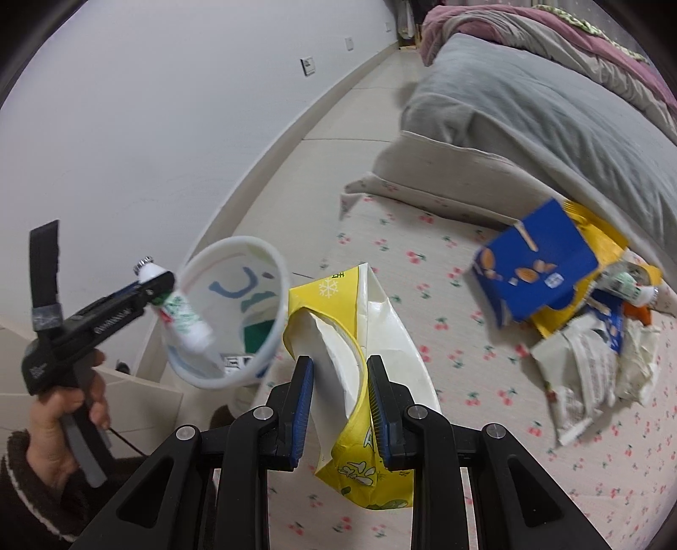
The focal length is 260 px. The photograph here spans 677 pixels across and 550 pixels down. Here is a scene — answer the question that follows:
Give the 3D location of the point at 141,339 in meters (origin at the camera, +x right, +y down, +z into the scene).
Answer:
(-0.533, 0.114, 0.545)

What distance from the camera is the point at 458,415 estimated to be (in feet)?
0.56

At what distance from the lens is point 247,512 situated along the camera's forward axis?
39mm

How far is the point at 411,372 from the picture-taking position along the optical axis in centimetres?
11.7

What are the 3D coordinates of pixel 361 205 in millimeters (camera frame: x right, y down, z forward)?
(23, -97, 265)

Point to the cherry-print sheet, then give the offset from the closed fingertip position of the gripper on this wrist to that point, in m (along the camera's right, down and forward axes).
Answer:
[423, 296], offset (0.070, -0.037, 0.087)

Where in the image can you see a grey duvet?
(529, 106)

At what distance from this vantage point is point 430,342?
0.20m

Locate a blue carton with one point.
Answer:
[538, 262]

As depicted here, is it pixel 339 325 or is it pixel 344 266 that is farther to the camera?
pixel 344 266

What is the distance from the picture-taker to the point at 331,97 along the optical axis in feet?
3.21

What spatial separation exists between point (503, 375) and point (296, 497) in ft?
0.64

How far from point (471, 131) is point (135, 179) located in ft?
2.14

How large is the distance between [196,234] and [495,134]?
0.73 metres

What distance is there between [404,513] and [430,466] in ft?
0.52

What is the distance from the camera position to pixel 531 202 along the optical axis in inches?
6.73

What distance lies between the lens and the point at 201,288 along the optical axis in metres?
0.34

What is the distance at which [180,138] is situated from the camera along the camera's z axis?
485mm

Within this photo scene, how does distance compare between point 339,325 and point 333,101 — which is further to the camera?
point 333,101
